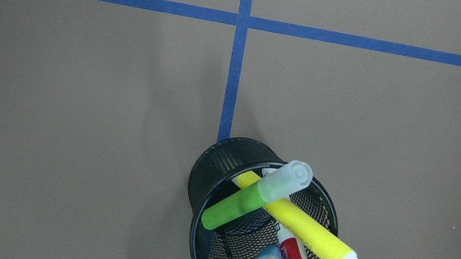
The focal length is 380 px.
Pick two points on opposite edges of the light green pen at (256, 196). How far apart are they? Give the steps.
True size ~ 1.4 cm
Edge pixels: (251, 185), (261, 206)
Size in the image = sqrt((261 - 251)**2 + (206 - 185)**2) = 23 px
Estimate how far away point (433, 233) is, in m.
0.348
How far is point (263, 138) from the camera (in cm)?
32.1
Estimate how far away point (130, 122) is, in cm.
30.5
